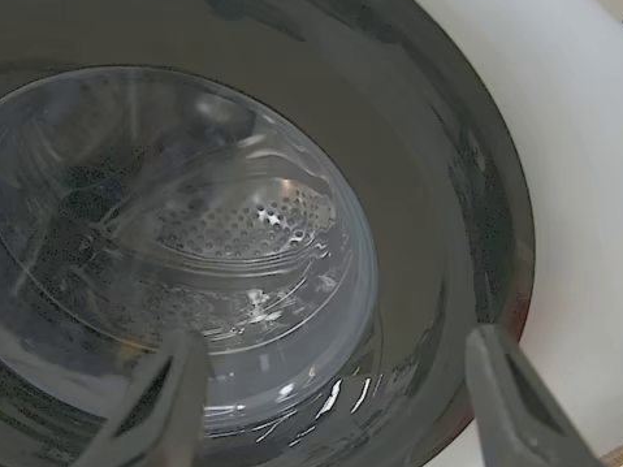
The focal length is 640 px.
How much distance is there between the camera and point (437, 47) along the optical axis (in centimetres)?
33.1

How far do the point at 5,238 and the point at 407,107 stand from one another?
0.947ft

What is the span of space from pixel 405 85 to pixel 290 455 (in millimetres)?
305

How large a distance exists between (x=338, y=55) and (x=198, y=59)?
7.6 cm

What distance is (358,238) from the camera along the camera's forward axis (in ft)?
1.43

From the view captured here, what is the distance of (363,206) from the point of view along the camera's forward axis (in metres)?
0.41

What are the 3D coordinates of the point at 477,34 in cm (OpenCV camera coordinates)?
(9.2, -11.0, 36.1)

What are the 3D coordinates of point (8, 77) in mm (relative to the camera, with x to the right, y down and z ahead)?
(-166, -85, 362)

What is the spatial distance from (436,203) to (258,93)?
0.12 m

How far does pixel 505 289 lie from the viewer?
0.41 meters

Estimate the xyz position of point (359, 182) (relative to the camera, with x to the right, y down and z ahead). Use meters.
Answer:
(0.029, -0.031, 0.389)

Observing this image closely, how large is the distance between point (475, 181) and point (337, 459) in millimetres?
245

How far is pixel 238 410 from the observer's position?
51.8cm

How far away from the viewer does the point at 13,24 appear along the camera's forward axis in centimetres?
34.2

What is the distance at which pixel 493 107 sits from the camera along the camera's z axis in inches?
13.62

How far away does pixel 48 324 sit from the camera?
49.0 cm

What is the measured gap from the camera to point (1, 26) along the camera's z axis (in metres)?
0.34
